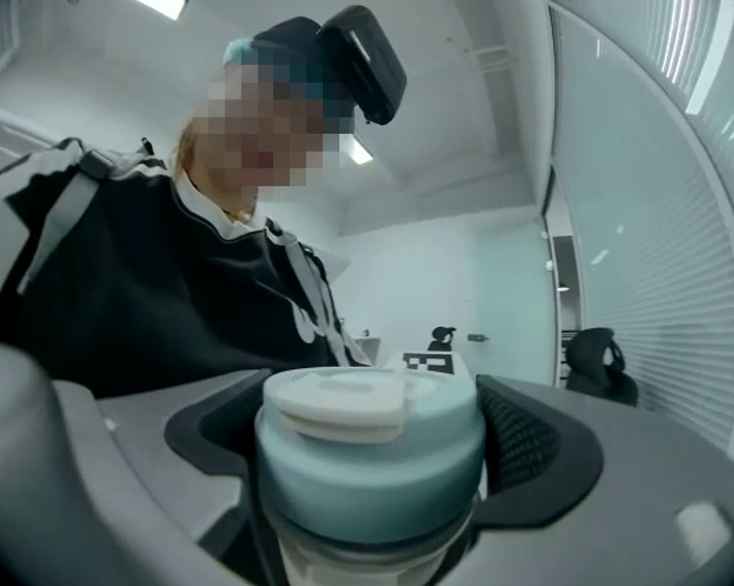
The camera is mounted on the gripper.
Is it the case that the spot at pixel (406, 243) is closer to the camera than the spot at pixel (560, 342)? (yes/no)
no
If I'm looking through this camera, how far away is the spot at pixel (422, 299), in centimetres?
251
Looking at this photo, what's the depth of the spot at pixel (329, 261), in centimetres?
307
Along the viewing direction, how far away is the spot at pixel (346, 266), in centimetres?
336
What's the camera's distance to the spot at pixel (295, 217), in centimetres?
298
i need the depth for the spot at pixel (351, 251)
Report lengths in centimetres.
337
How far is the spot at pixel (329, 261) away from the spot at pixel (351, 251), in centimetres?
48
